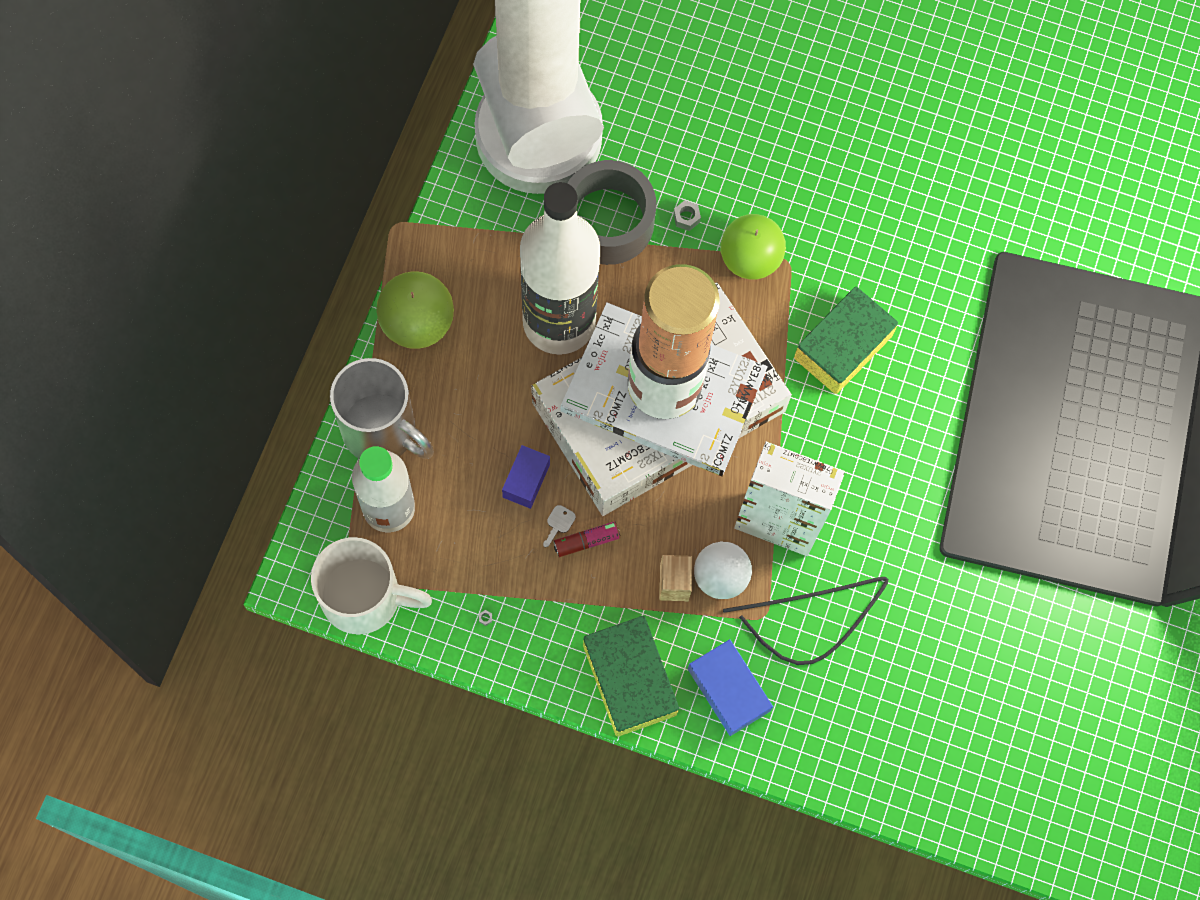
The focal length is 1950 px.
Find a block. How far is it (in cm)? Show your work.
Pixel: (526, 476)
Opposite edges: (515, 502), (537, 451)
Span in the image = √((537 − 515)² + (502 − 451)²) = 56 px
Actual span ≈ 5.7 cm
Depth = focal length × actual span ÷ span in the image = 1950 × 5.7 ÷ 56 = 198.5 cm
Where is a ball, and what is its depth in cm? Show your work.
Pixel: (722, 570)
Opposite edges: (694, 570), (751, 570)
Span in the image = 751 − 694 = 57 px
Actual span ≈ 5.5 cm
Depth = focal length × actual span ÷ span in the image = 1950 × 5.5 ÷ 57 = 188.2 cm
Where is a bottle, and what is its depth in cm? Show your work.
Pixel: (559, 274)
Opposite edges: (521, 268), (598, 268)
Span in the image = 598 − 521 = 77 px
Actual span ≈ 7.3 cm
Depth = focal length × actual span ÷ span in the image = 1950 × 7.3 ÷ 77 = 184.9 cm
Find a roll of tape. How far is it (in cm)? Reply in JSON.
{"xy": [630, 186], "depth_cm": 204.3}
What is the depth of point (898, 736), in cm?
190.1
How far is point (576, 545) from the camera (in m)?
1.93
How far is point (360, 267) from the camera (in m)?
3.02
